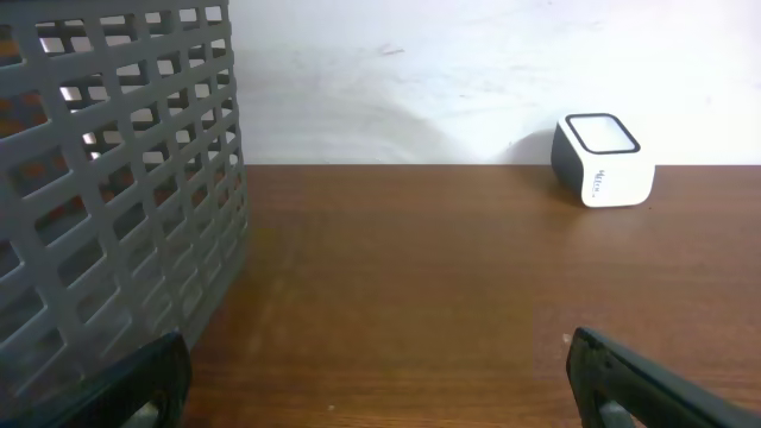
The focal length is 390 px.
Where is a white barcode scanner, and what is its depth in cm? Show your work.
Position in the image: (603, 165)
Edges: (551, 162), (648, 158)
Span in the image = √((648 - 551)² + (162 - 158)²) = 97 px
Real span ≈ 12.1 cm
Distance from the camera = focal length · real span / span in the image = 390 · 12.1 / 97 = 48.6 cm
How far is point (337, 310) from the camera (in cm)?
34.7
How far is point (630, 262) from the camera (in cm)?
39.0
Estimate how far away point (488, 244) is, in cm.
42.7
